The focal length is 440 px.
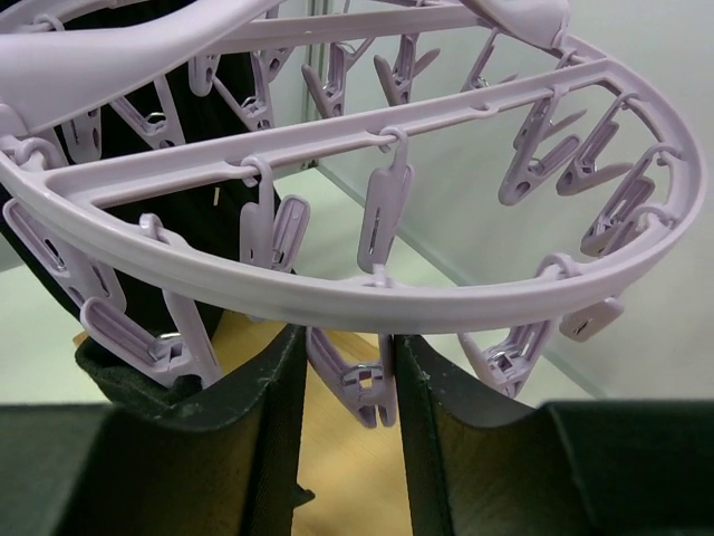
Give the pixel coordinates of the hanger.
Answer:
(446, 307)

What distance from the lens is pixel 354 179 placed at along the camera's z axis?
84.9 centimetres

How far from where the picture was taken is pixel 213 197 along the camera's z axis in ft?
1.397

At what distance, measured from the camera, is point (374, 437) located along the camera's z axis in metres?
0.503

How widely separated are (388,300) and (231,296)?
43 millimetres

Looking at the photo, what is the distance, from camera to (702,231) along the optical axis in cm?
44.7

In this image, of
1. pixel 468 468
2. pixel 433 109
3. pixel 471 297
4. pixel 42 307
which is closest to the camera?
pixel 468 468

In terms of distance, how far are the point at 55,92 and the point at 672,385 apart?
2.145 ft

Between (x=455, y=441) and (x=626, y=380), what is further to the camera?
(x=626, y=380)

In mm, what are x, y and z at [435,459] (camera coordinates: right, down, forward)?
(14, 33, 75)

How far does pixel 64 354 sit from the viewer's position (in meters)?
0.528

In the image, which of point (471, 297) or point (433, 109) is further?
point (433, 109)

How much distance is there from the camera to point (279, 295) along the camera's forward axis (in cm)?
11.6

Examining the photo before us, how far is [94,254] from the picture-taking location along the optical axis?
0.414ft

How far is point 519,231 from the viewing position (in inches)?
24.21

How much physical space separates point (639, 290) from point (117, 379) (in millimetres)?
556

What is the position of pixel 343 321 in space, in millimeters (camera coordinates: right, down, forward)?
(-3, 14, 120)

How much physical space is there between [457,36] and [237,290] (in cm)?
57.3
